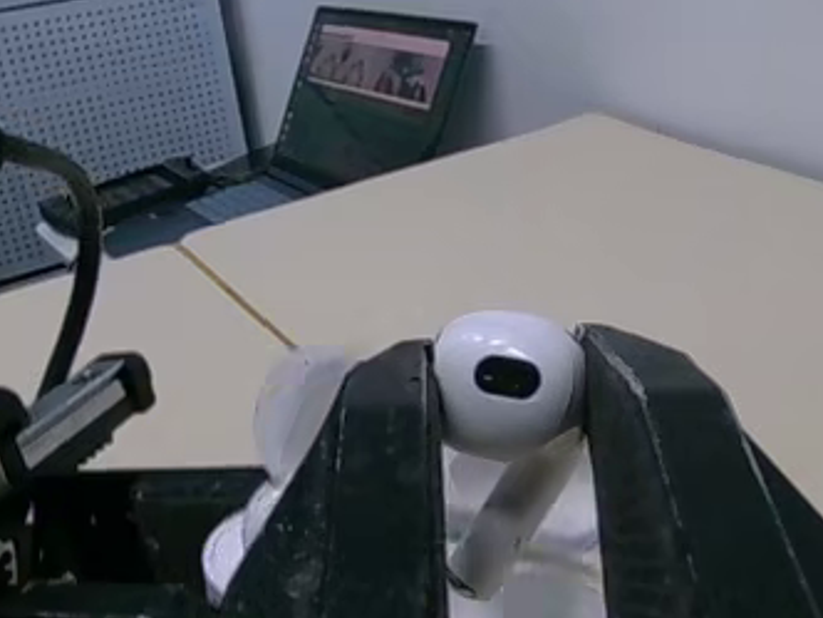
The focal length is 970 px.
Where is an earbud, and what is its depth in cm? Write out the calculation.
Pixel: (509, 366)
Opposite edges: (509, 313), (509, 460)
Apparent size = 460 - 313 = 147 px
Actual size ~ 1.5 cm
Depth = focal length * actual size / apparent size = 970 * 1.5 / 147 = 9.9 cm
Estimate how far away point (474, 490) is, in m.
0.107
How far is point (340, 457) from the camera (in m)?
0.075
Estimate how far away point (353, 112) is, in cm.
105.2
